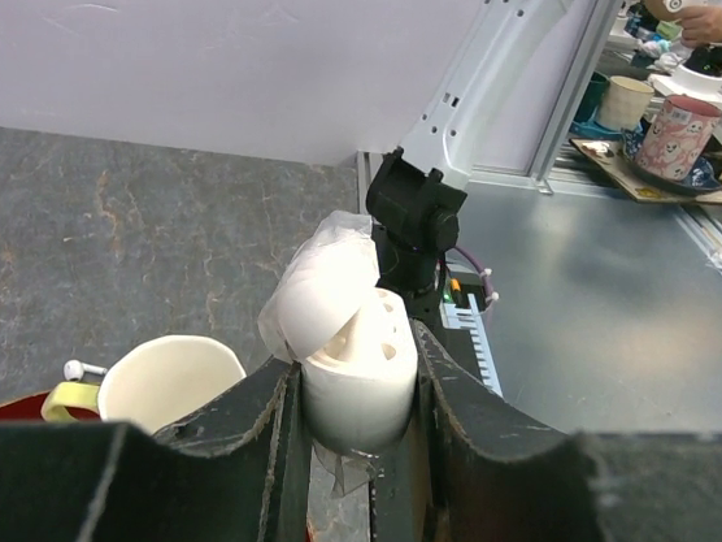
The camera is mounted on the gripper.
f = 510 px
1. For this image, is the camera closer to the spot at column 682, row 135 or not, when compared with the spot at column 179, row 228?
nope
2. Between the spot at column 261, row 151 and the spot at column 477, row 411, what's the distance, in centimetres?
75.6
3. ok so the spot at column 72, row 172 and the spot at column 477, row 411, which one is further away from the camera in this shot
spot at column 72, row 172
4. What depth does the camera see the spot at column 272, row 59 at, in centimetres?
70.7
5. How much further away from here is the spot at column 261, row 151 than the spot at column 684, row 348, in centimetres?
23.2
